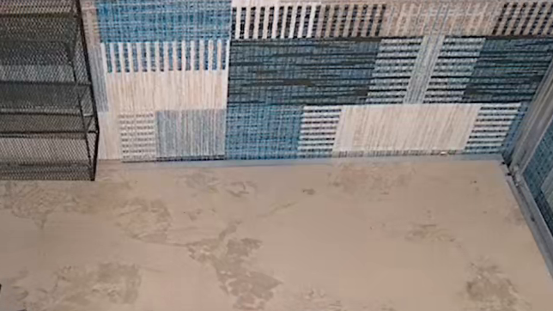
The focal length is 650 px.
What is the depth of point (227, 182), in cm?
121.4
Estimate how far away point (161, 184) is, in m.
1.21
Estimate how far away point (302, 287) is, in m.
1.06
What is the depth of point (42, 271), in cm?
108.1
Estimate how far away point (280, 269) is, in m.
1.08
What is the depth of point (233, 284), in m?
1.06
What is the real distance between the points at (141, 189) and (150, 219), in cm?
7.8
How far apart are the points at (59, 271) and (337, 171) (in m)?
0.55
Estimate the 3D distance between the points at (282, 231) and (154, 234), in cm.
22.4
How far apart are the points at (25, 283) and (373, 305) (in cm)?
56.5
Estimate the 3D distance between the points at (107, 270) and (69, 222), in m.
0.13
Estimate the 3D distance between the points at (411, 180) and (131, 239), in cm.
53.5
